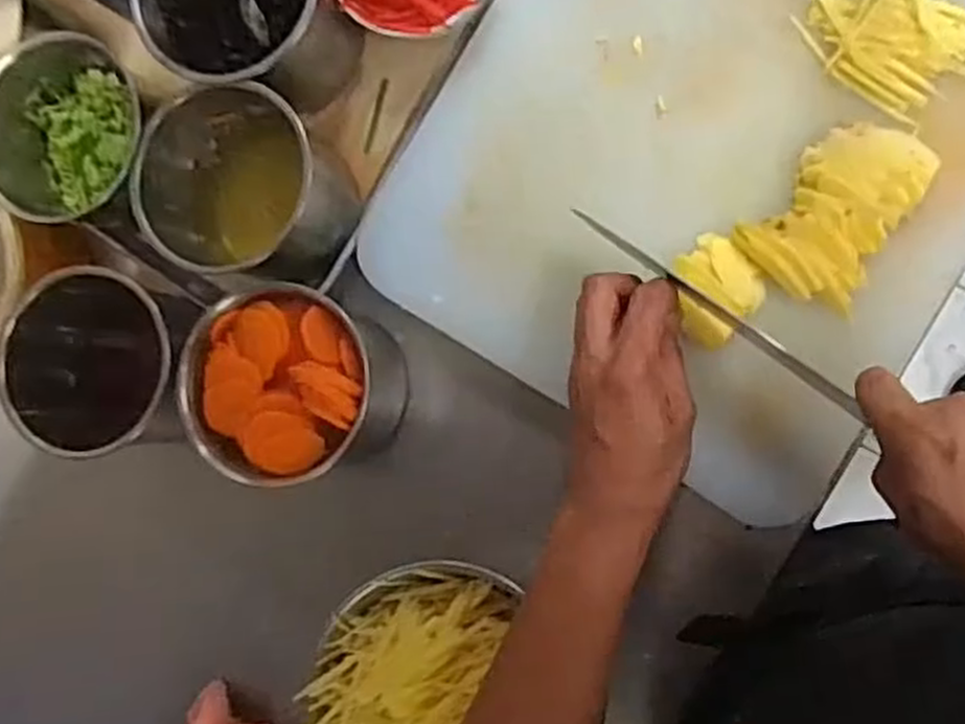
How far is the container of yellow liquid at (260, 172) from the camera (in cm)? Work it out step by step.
Endpoints: (129, 195), (359, 195)
Physical span ≈ 15.1 cm
Apparent span = 359 - 129 = 230 px
Focal length ≈ 840 px
Depth = focal length × physical span / apparent span = 840 × 15.1 / 230 = 55.1 cm
